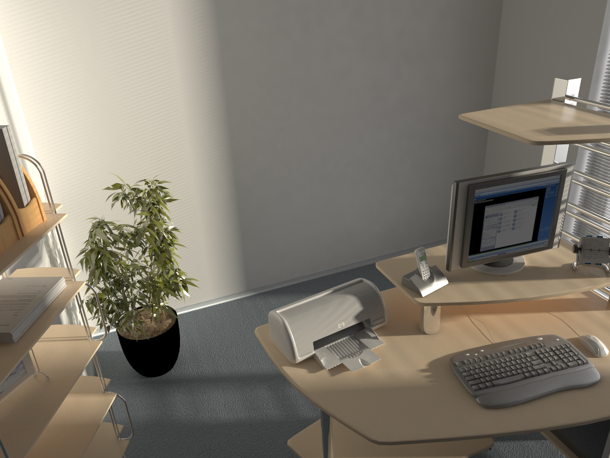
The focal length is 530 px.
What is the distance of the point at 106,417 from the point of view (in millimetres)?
2720

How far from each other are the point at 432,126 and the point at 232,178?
1.46m

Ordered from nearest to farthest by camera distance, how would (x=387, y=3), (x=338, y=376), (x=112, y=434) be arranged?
1. (x=338, y=376)
2. (x=112, y=434)
3. (x=387, y=3)

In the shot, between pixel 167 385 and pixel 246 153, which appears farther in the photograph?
pixel 246 153

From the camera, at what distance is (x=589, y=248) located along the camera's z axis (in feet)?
6.85

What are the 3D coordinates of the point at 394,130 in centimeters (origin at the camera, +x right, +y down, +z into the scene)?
(61, -67, 359)

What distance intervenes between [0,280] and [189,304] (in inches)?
72.8

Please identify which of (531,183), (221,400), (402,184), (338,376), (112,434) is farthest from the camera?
(402,184)

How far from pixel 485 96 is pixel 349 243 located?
4.68 ft

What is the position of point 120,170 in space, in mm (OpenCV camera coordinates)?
(-1050, -330, 2999)

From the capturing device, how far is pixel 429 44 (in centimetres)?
343

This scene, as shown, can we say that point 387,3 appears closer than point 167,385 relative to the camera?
No

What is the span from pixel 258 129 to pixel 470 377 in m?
1.99

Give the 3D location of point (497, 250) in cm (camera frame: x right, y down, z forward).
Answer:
(76, 9, 209)

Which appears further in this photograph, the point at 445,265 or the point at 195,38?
the point at 195,38

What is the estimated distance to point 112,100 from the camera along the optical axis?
112 inches

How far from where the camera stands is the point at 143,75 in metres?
2.84

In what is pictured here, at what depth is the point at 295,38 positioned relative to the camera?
3.08 m

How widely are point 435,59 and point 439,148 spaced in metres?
0.63

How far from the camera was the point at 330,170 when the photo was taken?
3.53 metres

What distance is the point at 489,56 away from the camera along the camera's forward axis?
144 inches

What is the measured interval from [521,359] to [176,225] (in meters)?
2.15

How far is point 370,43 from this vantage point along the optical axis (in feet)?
10.7
